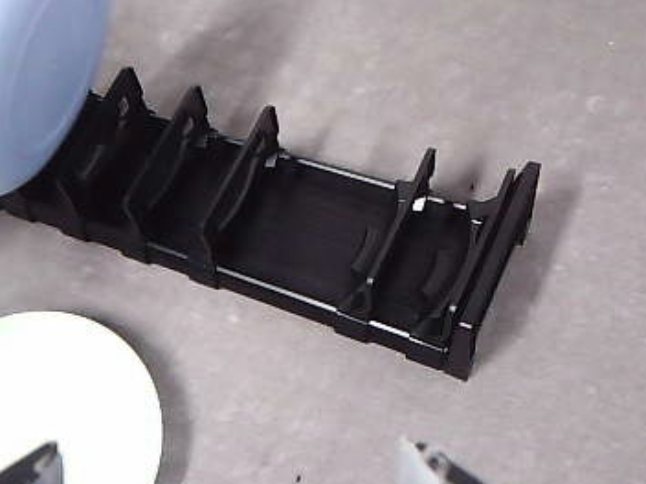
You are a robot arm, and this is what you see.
Which sits further from the lens, the spot at (602, 440) or the spot at (632, 180)?
The spot at (632, 180).
How far is the spot at (500, 162) away from the spot at (582, 395) in cm? A rough figure will do.
18 centimetres.
Under 92 centimetres from the camera, the spot at (153, 462)? Yes or no?
Yes.
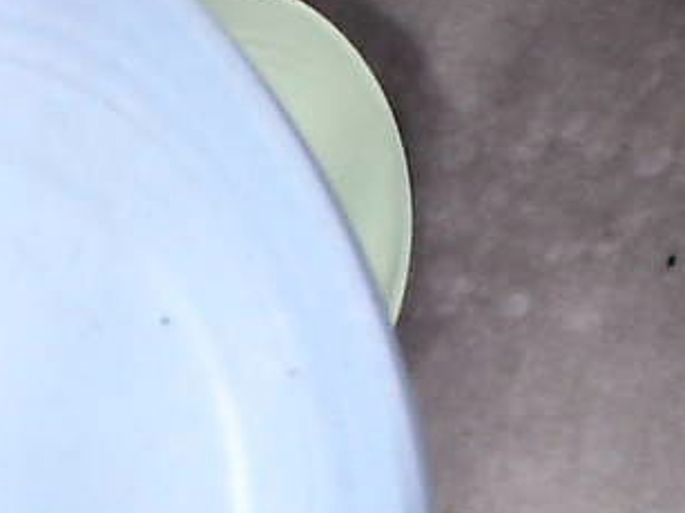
Which sits further from the lens, the spot at (302, 146) or the spot at (422, 103)?
The spot at (422, 103).
How far is the spot at (436, 215) away from the spot at (422, 103) in cm? A rough figure will do.
4 centimetres.
Under 20 centimetres from the camera, the spot at (407, 335)? Yes or no?
No.
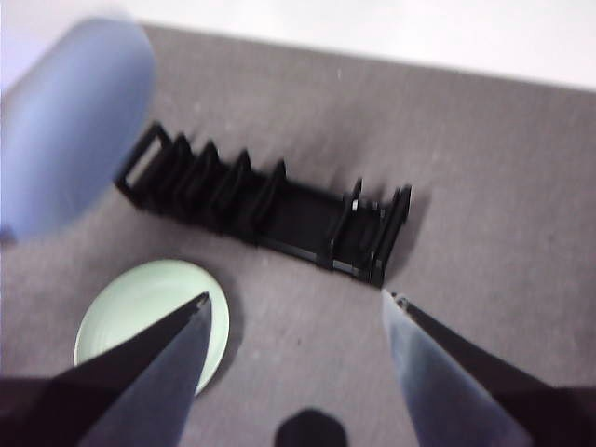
Which sits further from the lens, the spot at (377, 115) or the spot at (426, 344)?
The spot at (377, 115).
How far is the spot at (377, 115) away from the spot at (264, 250) in cm? A rough figure will do.
29 centimetres.
Under 87 centimetres from the camera, the spot at (272, 252)? Yes or no?
Yes.
